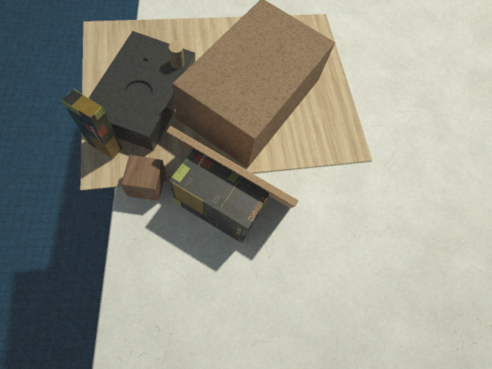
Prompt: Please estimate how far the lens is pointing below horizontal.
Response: approx. 67°

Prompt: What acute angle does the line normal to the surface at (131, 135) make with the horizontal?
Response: approx. 0°

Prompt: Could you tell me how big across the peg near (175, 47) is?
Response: approx. 1.8 cm

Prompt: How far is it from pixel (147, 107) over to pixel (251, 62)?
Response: approx. 14.8 cm

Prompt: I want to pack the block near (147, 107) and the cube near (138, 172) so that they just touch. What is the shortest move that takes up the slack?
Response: approx. 3.0 cm

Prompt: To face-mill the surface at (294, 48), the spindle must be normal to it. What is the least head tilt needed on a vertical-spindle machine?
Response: approx. 0°

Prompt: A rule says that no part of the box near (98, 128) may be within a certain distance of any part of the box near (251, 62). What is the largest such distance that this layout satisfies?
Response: approx. 8.6 cm

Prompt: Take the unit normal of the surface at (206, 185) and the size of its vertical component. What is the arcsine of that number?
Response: approx. 90°

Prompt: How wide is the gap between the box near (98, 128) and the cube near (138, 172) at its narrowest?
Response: approx. 3.2 cm

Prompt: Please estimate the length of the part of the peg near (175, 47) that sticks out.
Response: approx. 3.1 cm

